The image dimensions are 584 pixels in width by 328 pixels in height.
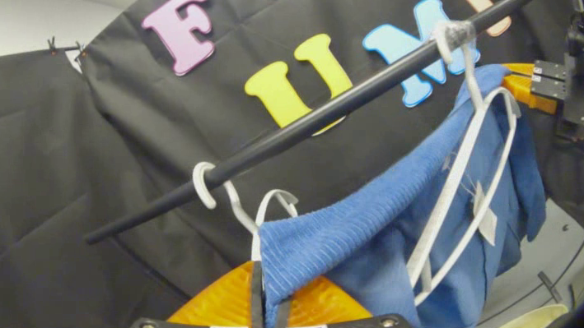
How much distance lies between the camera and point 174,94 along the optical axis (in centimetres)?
81.1

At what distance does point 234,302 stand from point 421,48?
226mm

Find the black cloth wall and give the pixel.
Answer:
[5, 173]

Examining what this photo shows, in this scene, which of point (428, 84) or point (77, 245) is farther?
point (428, 84)

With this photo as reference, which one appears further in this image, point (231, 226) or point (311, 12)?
point (231, 226)

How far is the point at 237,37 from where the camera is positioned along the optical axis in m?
0.758

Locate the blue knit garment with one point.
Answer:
(384,231)

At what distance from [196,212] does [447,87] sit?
105.9 centimetres

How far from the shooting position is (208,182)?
216mm

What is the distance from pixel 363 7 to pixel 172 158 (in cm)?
88.9

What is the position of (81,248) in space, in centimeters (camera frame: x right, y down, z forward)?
(-56.8, 30.5, 53.0)

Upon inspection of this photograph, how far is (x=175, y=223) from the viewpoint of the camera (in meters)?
0.867

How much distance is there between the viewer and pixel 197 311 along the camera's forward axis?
8.4 centimetres

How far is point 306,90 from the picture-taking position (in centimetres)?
82.9

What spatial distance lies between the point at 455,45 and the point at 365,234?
0.606ft

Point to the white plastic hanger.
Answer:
(458,189)

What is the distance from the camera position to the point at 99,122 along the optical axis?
0.774 m

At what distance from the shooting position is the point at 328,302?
98mm

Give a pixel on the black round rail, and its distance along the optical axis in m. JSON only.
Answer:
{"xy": [326, 115], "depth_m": 0.194}

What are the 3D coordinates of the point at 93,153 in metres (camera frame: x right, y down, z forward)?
(-0.666, -0.016, 0.707)

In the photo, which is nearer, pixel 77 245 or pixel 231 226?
pixel 77 245
